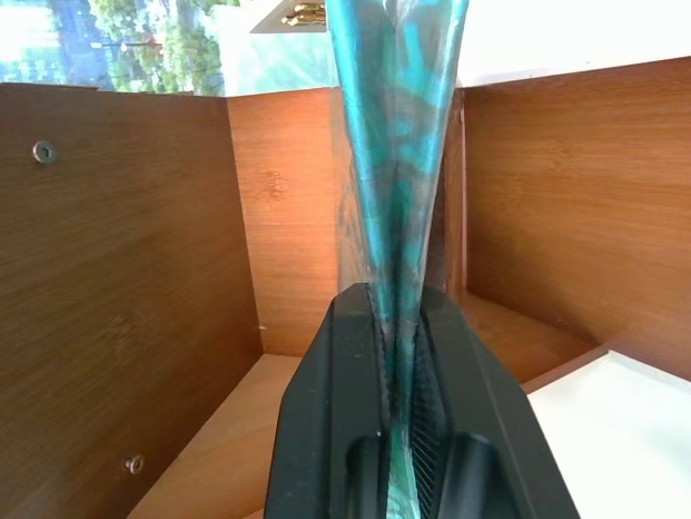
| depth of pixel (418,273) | 7.4 cm |
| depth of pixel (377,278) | 7.4 cm |
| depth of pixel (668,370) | 27.3 cm |
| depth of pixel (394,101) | 7.2 cm |
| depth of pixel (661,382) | 28.1 cm |
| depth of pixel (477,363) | 6.8 cm |
